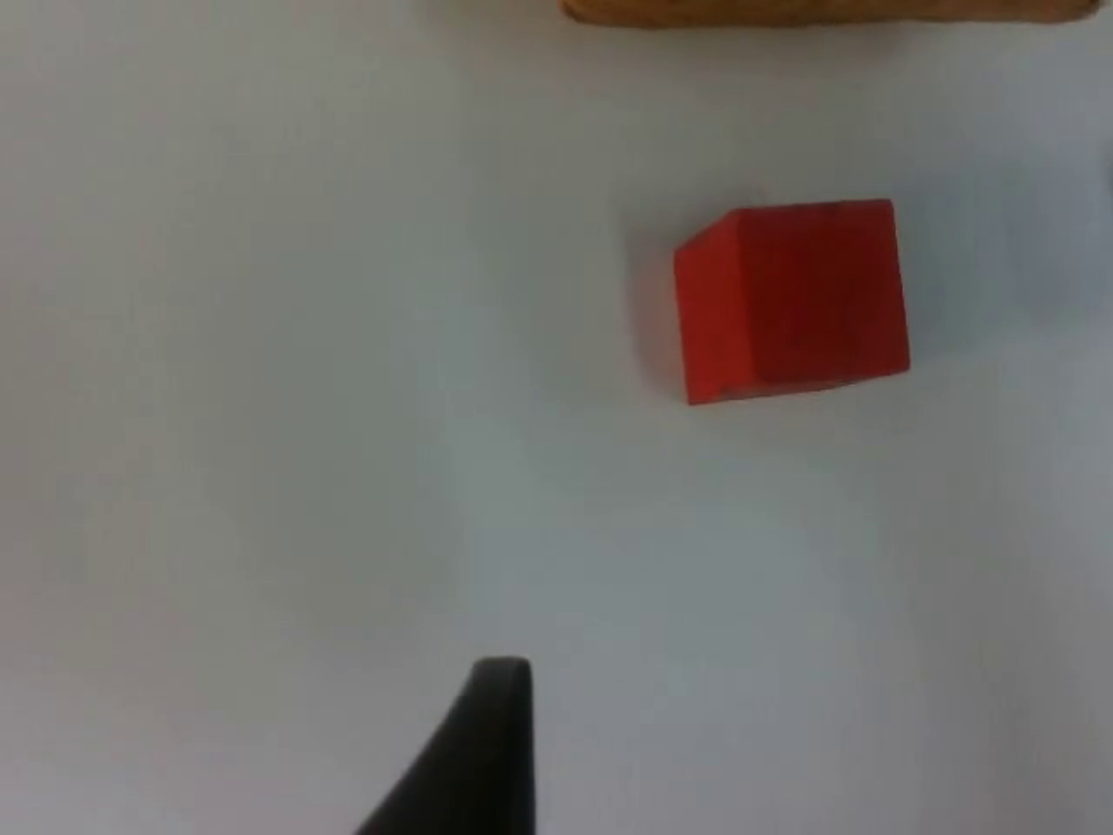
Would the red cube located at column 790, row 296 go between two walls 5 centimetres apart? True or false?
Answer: false
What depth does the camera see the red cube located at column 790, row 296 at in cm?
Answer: 29 centimetres
